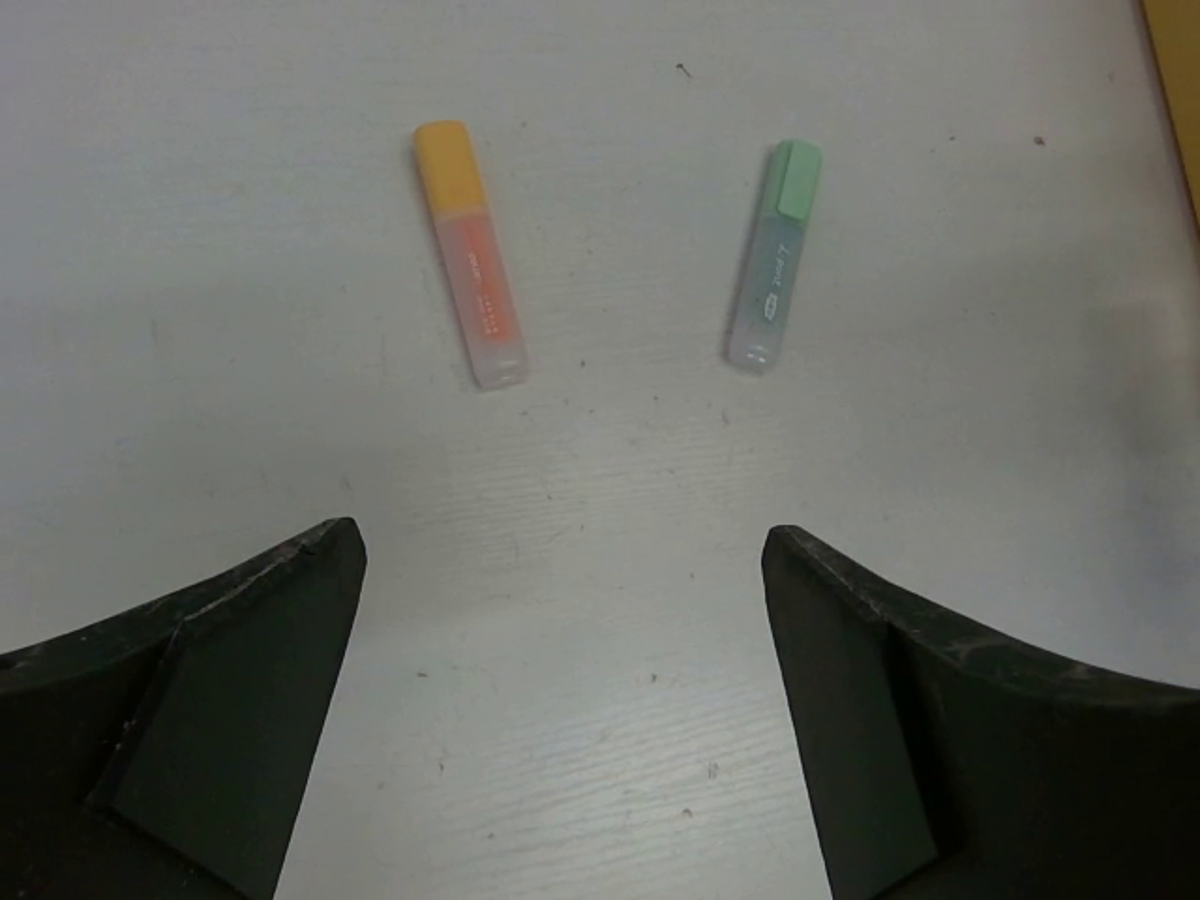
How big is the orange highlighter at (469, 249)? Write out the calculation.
Physical size ≈ 11.7 cm
Opposite edges: (436, 121), (505, 385)
Size in the image = √((505 − 436)² + (385 − 121)²) = 273 px
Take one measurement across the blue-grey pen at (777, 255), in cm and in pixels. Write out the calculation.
Physical size ≈ 2.3 cm
Opposite edges: (750, 250), (798, 260)
Size in the image = √((798 − 750)² + (260 − 250)²) = 49 px
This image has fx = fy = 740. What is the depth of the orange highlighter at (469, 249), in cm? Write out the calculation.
Distance from the camera = focal length × physical size ÷ size in the image = 740 × 11.7 ÷ 273 = 31.7 cm
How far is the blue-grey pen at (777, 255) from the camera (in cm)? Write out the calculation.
Distance from the camera = focal length × physical size ÷ size in the image = 740 × 2.3 ÷ 49 = 34.7 cm
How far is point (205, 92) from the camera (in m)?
0.32
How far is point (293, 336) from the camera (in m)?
0.30
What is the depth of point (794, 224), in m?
0.34
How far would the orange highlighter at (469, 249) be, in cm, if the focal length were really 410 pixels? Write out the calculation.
Distance from the camera = focal length × physical size ÷ size in the image = 410 × 11.7 ÷ 273 = 17.6 cm
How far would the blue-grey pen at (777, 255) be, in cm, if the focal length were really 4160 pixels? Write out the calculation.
Distance from the camera = focal length × physical size ÷ size in the image = 4160 × 2.3 ÷ 49 = 195.3 cm
